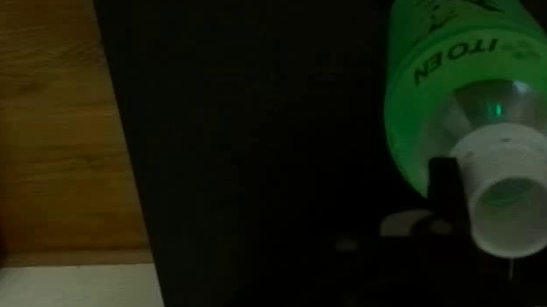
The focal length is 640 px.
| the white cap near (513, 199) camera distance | 161 millimeters. |
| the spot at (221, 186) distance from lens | 435 millimeters. |
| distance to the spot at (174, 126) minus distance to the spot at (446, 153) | 234 millimeters. |
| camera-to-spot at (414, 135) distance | 198 millimeters. |
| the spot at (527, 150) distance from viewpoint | 162 millimeters. |
